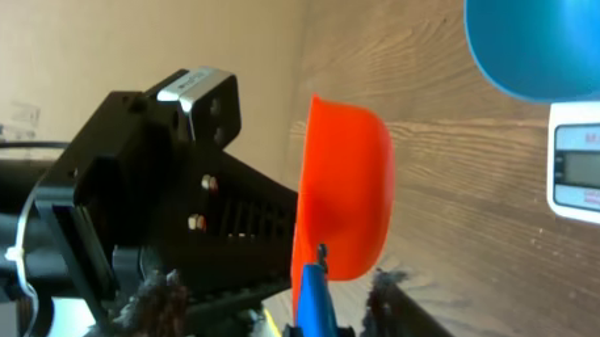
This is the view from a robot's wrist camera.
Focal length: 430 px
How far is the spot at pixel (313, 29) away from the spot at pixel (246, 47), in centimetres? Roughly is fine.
15 centimetres
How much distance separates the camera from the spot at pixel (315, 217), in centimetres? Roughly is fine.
12 centimetres
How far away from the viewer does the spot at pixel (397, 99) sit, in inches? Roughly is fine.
22 inches
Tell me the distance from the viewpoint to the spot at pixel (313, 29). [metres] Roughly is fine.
0.92 metres
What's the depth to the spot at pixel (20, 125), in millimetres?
819 millimetres
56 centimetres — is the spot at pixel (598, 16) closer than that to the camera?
Yes
